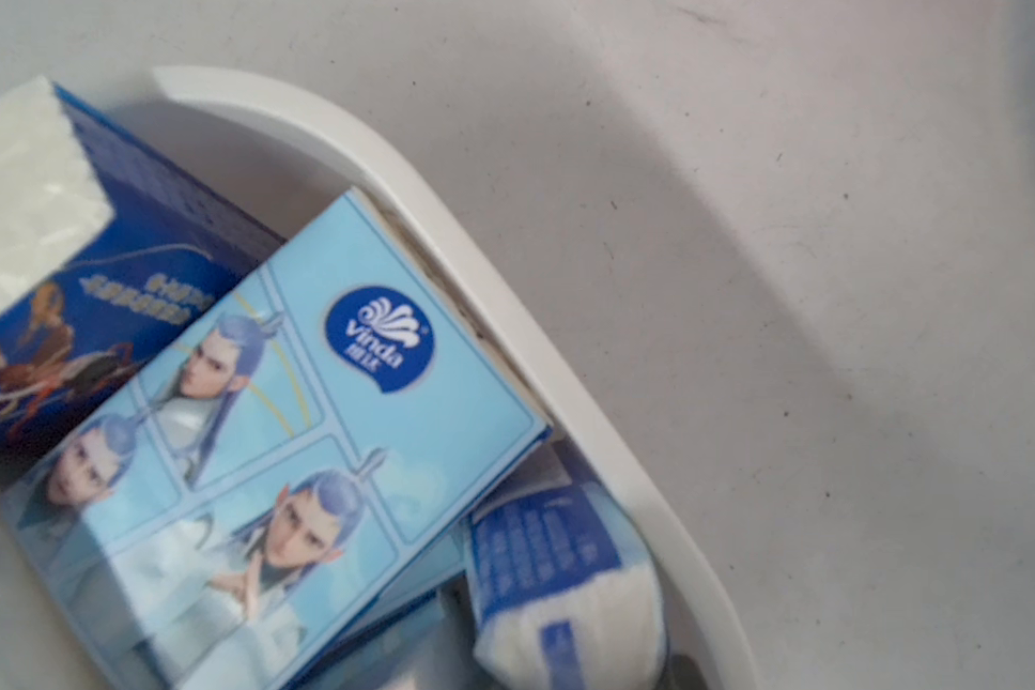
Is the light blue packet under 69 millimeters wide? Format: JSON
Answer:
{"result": true}
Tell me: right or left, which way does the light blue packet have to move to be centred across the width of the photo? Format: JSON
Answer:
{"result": "right"}
